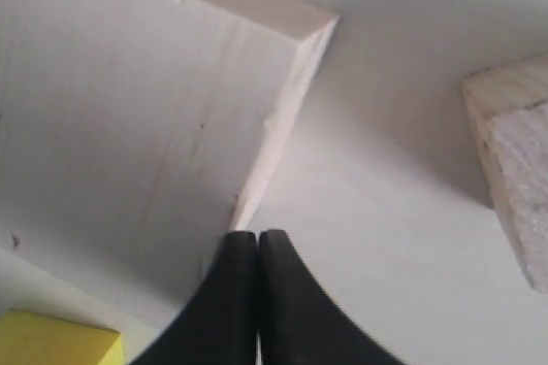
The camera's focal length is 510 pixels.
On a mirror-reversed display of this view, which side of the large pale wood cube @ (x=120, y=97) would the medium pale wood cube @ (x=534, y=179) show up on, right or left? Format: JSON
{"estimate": "left"}
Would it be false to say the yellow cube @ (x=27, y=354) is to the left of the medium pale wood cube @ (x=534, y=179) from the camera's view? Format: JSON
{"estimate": "no"}
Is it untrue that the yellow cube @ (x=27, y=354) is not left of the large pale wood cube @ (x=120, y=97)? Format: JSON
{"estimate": "yes"}
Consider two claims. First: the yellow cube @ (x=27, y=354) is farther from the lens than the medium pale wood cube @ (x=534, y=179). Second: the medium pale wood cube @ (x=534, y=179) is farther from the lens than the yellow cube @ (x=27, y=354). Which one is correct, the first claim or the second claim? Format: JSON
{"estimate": "the first claim"}
